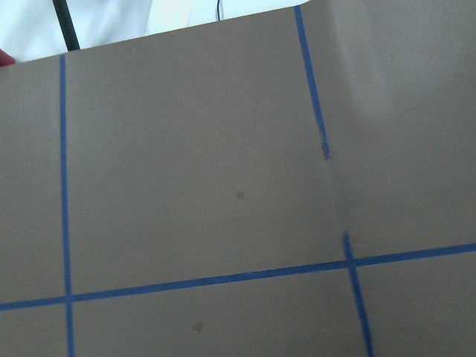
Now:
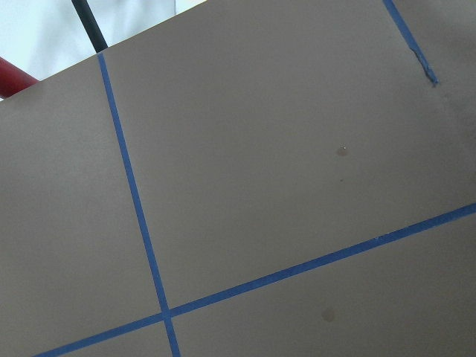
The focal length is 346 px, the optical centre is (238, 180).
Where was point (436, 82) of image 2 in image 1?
[328, 156]
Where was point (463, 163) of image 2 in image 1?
[331, 228]
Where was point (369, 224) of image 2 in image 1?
[246, 260]
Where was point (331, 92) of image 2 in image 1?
[246, 142]
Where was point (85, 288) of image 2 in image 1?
[5, 262]
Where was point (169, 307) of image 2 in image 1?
[72, 293]
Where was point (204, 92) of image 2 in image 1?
[144, 114]
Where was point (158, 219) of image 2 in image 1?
[79, 216]
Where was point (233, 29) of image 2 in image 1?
[182, 65]
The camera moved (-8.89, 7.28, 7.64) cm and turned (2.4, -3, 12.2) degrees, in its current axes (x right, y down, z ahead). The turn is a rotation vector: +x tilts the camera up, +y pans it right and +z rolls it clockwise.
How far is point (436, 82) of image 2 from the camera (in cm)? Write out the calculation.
In image 1: (328, 156)
Lens distortion: small
Corrected for the turn = (328, 156) rotated by (-2.4, 3, -12.2) degrees = (341, 150)
Disparity in x = 341 − 436 = -95 px
Pixels from centre = 341 − 238 = 103 px
Depth = (focal length × move right − pixels from centre × move ahead) ÷ disparity = (346 × (-8.89) − 103 × 7.64) ÷ (-95) = (-3075.94 − 786.92) ÷ (-95) = -3862.86 ÷ (-95) = 40.7 cm
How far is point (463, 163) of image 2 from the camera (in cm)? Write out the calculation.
In image 1: (331, 228)
Lens distortion: small
Corrected for the turn = (331, 228) rotated by (-2.4, 3, -12.2) degrees = (361, 220)
Disparity in x = 361 − 463 = -102 px
Pixels from centre = 361 − 238 = 123 px
Depth = (focal length × move right − pixels from centre × move ahead) ÷ disparity = (346 × (-8.89) − 123 × 7.64) ÷ (-102) = (-3075.94 − 939.72) ÷ (-102) = -4015.66 ÷ (-102) = 39.4 cm
